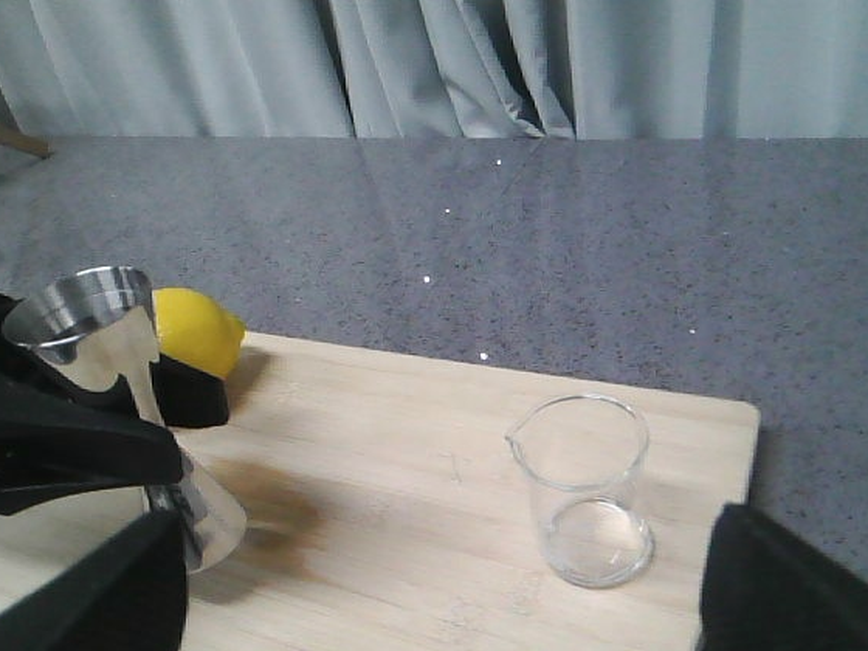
side-to-side offset of the jigger from fingertips
No need to be exact.
Answer: 0.12 metres left
How much does the wrist need to advance for the fingertips to be even with the jigger? No need to be exact.
Answer: 0.15 metres
